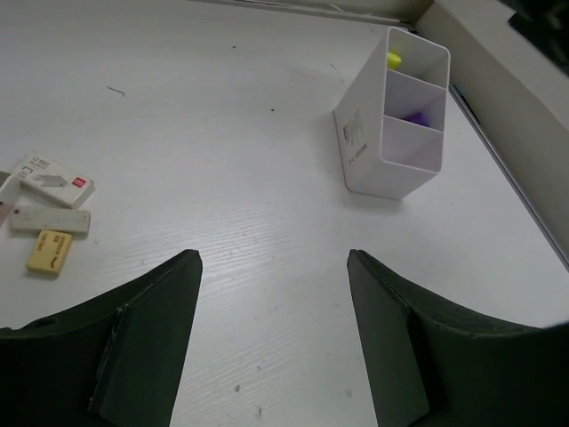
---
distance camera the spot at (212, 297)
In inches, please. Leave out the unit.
12.4
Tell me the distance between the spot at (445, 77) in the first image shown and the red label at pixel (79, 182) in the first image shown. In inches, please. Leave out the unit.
16.7
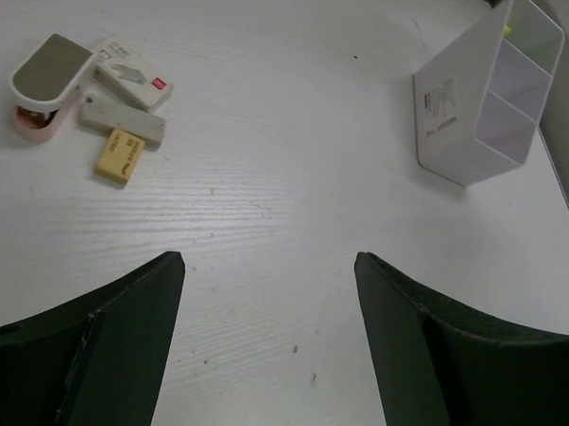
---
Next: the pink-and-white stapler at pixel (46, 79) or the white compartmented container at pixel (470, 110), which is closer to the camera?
pink-and-white stapler
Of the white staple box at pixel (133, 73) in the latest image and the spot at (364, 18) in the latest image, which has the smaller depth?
white staple box at pixel (133, 73) in the latest image
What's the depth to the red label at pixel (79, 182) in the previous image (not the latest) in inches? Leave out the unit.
11.8
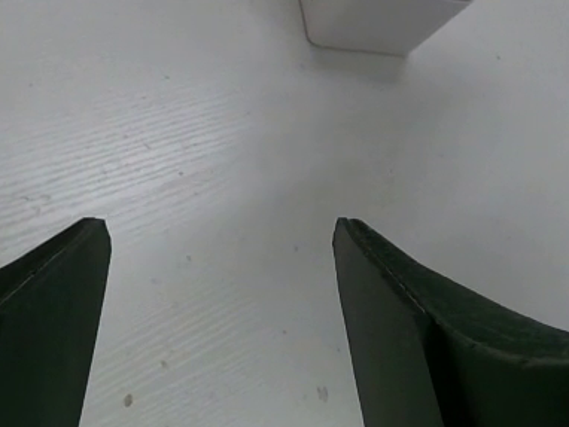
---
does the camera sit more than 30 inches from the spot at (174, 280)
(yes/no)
No
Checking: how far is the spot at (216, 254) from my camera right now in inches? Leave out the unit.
13.1
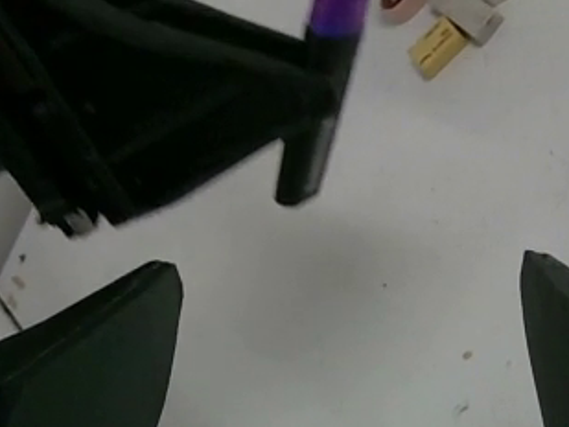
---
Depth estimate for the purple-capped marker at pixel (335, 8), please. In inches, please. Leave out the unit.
9.4
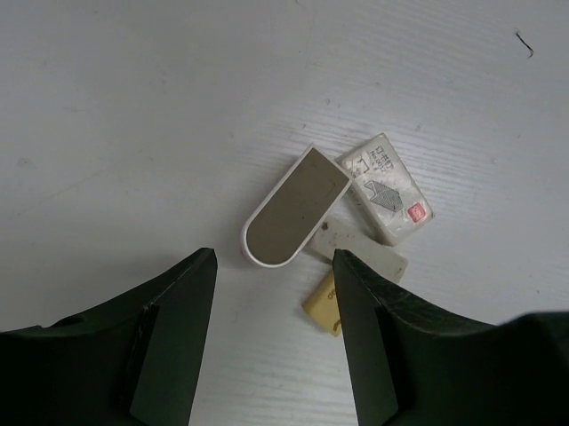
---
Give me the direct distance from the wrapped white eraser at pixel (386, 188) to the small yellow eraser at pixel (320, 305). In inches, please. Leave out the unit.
2.8
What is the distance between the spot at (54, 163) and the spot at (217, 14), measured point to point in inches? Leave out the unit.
4.6
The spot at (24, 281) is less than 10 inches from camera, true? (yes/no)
Yes
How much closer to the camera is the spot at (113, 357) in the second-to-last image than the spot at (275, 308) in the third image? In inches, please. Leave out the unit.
8.7
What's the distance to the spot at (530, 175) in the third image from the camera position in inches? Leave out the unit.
18.5
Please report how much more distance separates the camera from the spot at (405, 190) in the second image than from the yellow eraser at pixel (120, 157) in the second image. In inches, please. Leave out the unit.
6.3
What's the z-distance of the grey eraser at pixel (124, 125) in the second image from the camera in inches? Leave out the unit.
10.0
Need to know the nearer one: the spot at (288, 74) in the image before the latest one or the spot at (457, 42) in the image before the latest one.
spot at (288, 74) in the image before the latest one
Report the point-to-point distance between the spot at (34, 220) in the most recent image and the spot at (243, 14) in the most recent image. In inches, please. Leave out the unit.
6.1
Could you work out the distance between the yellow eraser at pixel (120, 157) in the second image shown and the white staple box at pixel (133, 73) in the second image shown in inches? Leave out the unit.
2.6
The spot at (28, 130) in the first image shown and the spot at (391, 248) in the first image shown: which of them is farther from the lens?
spot at (391, 248) in the first image shown
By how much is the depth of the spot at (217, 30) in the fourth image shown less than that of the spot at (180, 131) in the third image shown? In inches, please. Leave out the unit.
3.5
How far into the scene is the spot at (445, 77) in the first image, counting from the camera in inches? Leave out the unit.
17.0
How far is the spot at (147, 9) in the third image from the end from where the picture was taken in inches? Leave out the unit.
14.2
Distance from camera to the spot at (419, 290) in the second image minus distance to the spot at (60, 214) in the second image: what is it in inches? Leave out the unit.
-5.1
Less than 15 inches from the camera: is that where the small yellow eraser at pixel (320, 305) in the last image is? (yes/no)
Yes
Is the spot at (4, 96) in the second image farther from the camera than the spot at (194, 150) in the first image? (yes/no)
No
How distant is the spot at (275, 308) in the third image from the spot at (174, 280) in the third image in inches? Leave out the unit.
2.4
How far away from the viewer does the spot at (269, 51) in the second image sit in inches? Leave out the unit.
14.2
